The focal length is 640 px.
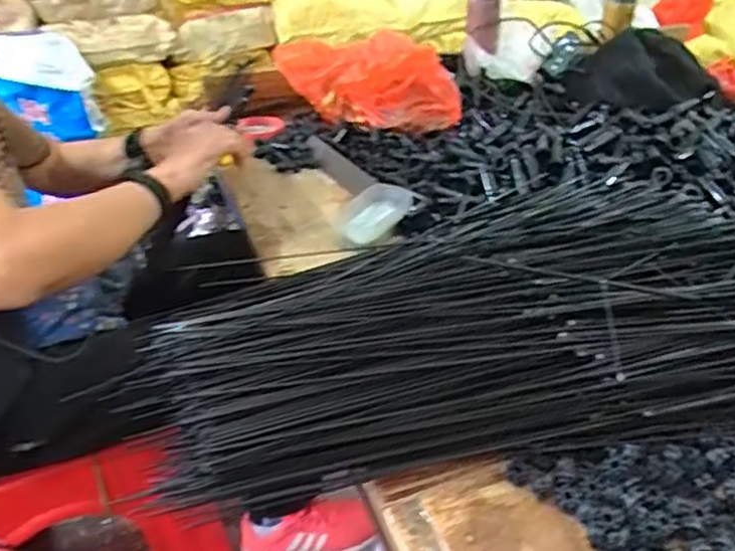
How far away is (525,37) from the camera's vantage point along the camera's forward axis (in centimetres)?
122.8

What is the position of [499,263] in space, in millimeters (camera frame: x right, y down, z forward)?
(123, -11, 588)

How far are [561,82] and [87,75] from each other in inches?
63.36

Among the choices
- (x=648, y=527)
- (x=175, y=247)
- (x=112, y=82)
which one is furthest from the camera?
(x=112, y=82)

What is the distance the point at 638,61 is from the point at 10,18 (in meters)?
1.772

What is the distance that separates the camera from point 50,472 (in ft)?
2.925

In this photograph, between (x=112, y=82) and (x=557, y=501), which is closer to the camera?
(x=557, y=501)

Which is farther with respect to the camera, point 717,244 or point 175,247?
point 175,247

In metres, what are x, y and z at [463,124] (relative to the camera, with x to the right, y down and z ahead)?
(0.164, -0.259, 1.080)

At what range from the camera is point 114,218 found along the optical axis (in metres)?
0.616

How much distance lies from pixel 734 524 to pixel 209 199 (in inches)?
41.00

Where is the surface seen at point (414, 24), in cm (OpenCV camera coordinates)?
(17.7, -92.8, 234.8)

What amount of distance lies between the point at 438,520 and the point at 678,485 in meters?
0.185

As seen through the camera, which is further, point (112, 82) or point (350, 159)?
point (112, 82)

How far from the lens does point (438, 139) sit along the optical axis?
42.02 inches

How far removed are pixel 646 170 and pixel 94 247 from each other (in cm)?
67.3

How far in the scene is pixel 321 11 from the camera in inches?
85.55

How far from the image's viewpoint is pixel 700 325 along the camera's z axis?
51.7 cm

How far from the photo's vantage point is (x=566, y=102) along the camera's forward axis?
1.146 m

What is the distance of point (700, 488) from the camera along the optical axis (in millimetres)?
470

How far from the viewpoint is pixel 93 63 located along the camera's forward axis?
213.8cm

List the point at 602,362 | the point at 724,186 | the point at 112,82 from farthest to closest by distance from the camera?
the point at 112,82 > the point at 724,186 > the point at 602,362

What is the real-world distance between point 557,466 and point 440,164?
0.556 meters
